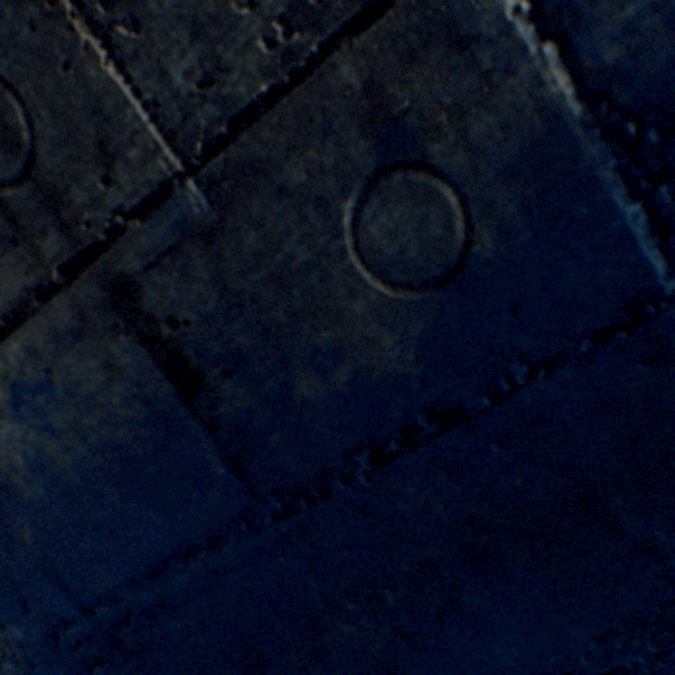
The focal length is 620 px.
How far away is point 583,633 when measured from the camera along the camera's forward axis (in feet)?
1.98

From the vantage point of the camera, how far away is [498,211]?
21.6 inches

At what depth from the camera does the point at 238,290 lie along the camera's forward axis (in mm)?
654

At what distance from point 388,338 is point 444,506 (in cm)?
19

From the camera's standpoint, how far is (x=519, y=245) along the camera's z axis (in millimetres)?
547

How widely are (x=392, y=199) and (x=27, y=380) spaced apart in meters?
0.49

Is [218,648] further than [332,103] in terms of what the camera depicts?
Yes

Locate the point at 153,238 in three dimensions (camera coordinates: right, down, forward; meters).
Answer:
(-0.18, -0.10, 0.67)

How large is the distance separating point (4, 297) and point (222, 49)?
38 centimetres

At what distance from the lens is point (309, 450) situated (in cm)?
67

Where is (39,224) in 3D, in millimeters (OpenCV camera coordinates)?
(-309, -114, 717)

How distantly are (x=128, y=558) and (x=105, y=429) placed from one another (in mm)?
174

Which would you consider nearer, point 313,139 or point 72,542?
point 313,139

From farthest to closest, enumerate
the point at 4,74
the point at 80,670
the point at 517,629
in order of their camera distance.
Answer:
the point at 80,670
the point at 4,74
the point at 517,629

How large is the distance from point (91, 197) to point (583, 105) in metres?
0.49

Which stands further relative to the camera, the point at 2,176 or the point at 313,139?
the point at 2,176

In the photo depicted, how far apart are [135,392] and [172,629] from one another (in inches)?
12.7

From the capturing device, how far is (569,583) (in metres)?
0.60

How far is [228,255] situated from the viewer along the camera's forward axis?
65 cm

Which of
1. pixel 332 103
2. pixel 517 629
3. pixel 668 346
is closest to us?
pixel 668 346

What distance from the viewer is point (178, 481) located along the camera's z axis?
2.41 feet

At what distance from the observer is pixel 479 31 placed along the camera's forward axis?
52cm

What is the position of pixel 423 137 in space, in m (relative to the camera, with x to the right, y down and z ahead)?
(0.08, -0.17, 0.56)
